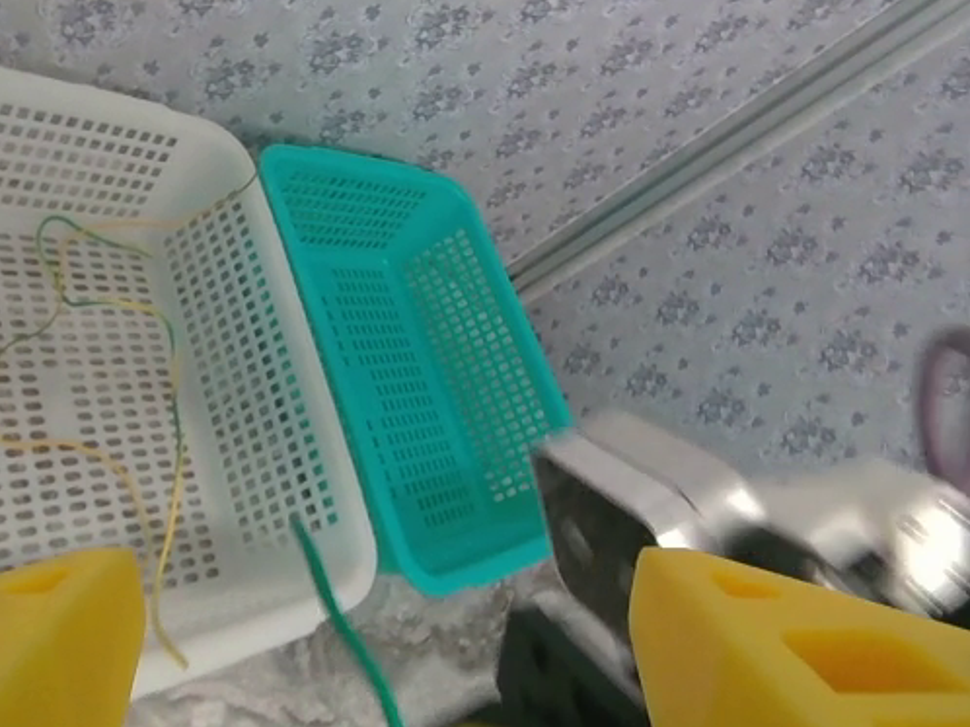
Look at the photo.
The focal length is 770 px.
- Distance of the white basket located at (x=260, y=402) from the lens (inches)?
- about 20.5 inches
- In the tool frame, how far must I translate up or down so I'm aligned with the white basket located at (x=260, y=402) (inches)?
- down by 8.4 inches
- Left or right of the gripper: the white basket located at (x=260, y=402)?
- left
